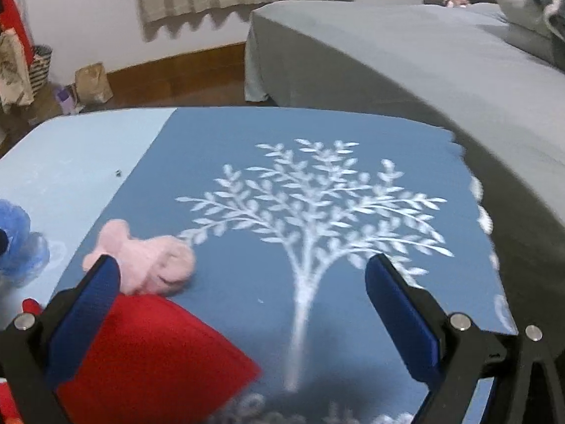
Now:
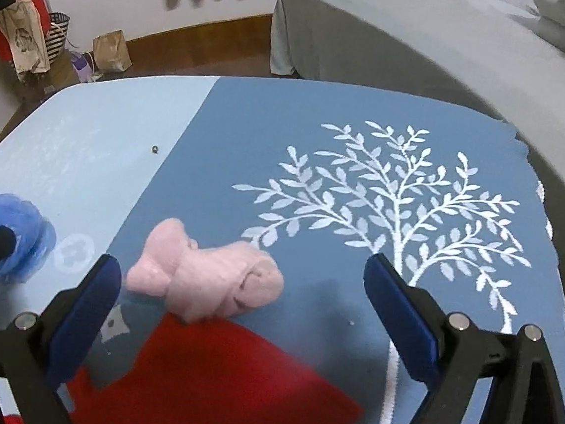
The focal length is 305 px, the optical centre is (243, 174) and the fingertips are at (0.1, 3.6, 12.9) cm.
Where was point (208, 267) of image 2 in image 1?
[138, 250]
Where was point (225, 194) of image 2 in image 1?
[169, 206]
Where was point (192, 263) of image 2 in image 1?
[127, 248]
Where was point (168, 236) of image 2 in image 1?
[113, 231]
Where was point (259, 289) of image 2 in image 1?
[176, 267]
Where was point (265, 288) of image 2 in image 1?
[180, 266]
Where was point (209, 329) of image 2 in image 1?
[140, 299]
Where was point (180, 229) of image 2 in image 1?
[123, 226]
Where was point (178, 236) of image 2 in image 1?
[121, 230]
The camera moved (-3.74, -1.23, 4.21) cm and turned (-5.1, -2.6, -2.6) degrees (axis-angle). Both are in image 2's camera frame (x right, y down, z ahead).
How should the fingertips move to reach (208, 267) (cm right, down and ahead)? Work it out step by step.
Same point in image 1: (138, 250)
Lens distortion: too large to triangulate
Estimated depth ≈ 11.8 cm
Right of the camera = (x - centre x) · depth / focal length = (208 - 243) · 11.8 / 305 = -1.4 cm
Down from the camera = (y - centre y) · depth / focal length = (267 - 174) · 11.8 / 305 = 3.6 cm
From the fingertips = (right, down, depth) - fingertips = (-1.4, 3.6, 11.8) - (0.1, 3.6, 12.9) = (-1.5, 0.0, -1.1) cm
If I closed now, would that point be between the fingertips? yes
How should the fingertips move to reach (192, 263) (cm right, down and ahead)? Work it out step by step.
Same point in image 1: (127, 248)
Lens distortion: too large to triangulate
Estimated depth ≈ 12.0 cm
Right of the camera = (x - centre x) · depth / focal length = (192 - 243) · 12.0 / 305 = -2.0 cm
Down from the camera = (y - centre y) · depth / focal length = (263 - 174) · 12.0 / 305 = 3.5 cm
From the fingertips = (right, down, depth) - fingertips = (-2.0, 3.5, 12.0) - (0.1, 3.6, 12.9) = (-2.1, -0.1, -0.9) cm
If I closed now, would that point be between the fingertips? maybe
